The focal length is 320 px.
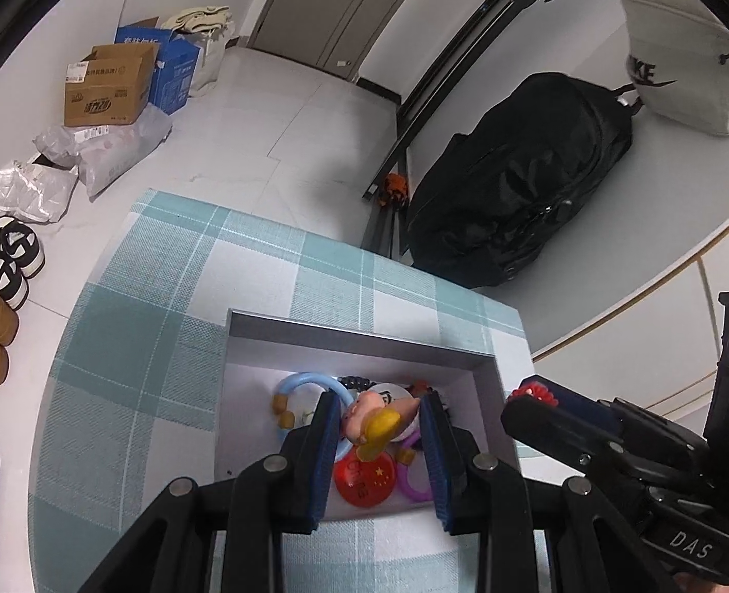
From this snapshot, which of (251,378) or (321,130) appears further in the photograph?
(321,130)

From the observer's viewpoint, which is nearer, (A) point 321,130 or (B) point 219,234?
(B) point 219,234

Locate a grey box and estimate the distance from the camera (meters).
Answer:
(358, 338), 0.176 meters

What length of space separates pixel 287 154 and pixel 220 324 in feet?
3.471

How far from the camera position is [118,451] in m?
0.122

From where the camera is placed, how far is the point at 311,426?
3.68 inches

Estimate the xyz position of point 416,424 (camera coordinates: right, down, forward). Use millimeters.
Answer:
(35, 88, 203)

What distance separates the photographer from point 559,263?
43.8cm

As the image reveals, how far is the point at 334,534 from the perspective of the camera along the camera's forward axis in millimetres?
153

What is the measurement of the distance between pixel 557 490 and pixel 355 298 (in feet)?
0.733

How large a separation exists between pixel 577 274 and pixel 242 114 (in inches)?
52.23

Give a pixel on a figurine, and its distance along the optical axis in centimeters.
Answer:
[376, 421], 10.8 centimeters

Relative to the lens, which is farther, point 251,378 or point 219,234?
point 219,234

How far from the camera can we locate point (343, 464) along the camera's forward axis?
175mm

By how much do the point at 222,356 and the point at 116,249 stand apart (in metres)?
0.149

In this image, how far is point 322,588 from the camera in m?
0.127

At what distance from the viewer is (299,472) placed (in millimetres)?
73

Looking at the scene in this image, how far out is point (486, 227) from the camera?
0.446m

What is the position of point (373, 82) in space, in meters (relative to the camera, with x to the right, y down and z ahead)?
(0.046, -1.574, 1.947)
